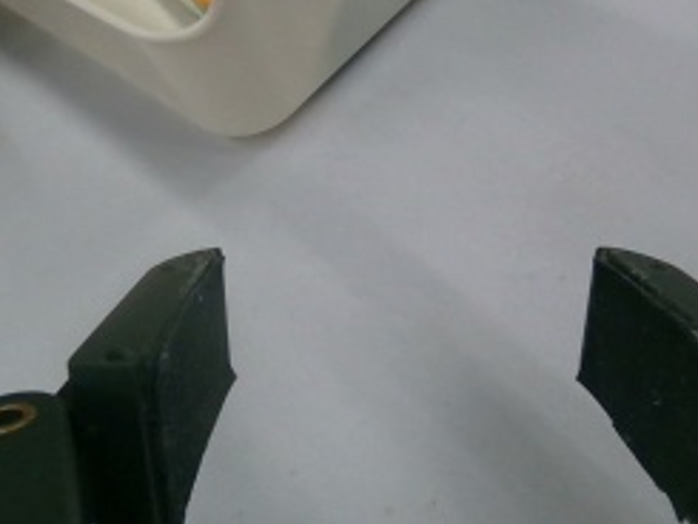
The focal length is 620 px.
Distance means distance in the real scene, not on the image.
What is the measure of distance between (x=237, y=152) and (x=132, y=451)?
0.486 ft

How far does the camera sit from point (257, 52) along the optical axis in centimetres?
17.3

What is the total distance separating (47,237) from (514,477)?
16.3cm

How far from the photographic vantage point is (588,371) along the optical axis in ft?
0.321

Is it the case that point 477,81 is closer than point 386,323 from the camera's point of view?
No

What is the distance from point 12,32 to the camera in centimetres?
28.0

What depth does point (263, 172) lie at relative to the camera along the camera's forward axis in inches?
7.81

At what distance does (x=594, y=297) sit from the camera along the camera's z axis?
9.5cm

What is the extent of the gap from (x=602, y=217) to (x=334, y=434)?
8.9 centimetres

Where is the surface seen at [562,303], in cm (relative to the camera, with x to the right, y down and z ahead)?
(5.2, 1.0, 15.0)

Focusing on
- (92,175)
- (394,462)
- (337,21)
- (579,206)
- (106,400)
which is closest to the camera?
(106,400)

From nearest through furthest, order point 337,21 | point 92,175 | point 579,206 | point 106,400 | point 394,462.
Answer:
point 106,400, point 394,462, point 579,206, point 337,21, point 92,175

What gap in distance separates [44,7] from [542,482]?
218 millimetres

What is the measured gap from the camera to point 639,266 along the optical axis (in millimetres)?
89

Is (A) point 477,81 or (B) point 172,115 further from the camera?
(B) point 172,115

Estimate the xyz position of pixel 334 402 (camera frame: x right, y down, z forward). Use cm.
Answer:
(-0.3, 3.4, 15.0)

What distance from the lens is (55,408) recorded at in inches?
2.73

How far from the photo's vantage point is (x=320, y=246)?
0.177 m

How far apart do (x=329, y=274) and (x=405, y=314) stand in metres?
0.025

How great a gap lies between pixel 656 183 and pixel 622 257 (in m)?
0.085

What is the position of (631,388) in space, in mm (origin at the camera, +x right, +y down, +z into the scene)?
(40, 18, 86)

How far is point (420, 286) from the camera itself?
0.531 feet
